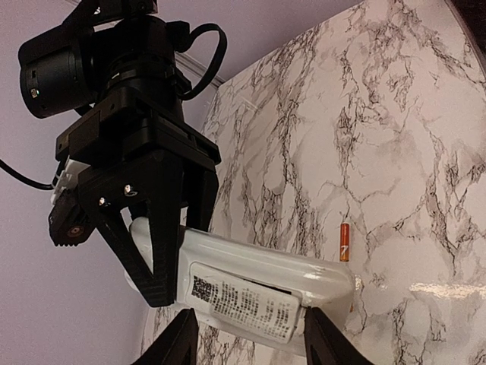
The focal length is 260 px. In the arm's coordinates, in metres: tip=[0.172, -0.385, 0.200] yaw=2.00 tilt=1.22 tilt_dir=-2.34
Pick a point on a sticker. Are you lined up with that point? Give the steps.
Sticker: at (255, 308)
Where the gripper would land if lowered straight down: (271, 323)
Gap right in the image ≈ -0.005 m
Gap up in the image ≈ 0.008 m
Image right, in the arm's axes = (cos(yaw), sin(yaw)) = (cos(2.00), sin(2.00)) = (-0.416, 0.909)
Image up, in the arm's axes = (-sin(yaw), cos(yaw)) = (-0.909, -0.416)
Move = gap right * image right + gap up * image up = -0.005 * (-0.416, 0.909) + 0.008 * (-0.909, -0.416) = (-0.005, -0.008) m
Goal = tip + move = (0.172, -0.385) + (-0.005, -0.008) = (0.167, -0.393) m
Length of the move = sqrt((-0.005)^2 + (-0.008)^2) = 0.009 m
Lined up (within 0.02 m)? 0.009 < 0.02, so yes
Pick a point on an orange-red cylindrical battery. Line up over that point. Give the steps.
Orange-red cylindrical battery: at (345, 227)
Where the gripper would land if lowered straight down: (271, 323)
Gap right in the image ≈ -0.027 m (as if seen from straight overhead; perspective puts the point's pixel right of the landing spot)
Gap up in the image ≈ 0.116 m
Image right, in the arm's axes = (cos(yaw), sin(yaw)) = (cos(2.00), sin(2.00)) = (-0.416, 0.909)
Image up, in the arm's axes = (-sin(yaw), cos(yaw)) = (-0.909, -0.416)
Move = gap right * image right + gap up * image up = -0.027 * (-0.416, 0.909) + 0.116 * (-0.909, -0.416) = (-0.094, -0.073) m
Goal = tip + move = (0.172, -0.385) + (-0.094, -0.073) = (0.078, -0.458) m
Length of the move = sqrt((-0.094)^2 + (-0.073)^2) = 0.119 m
Lined up to begin with (within 0.02 m)? 0.119 >= 0.02, so no
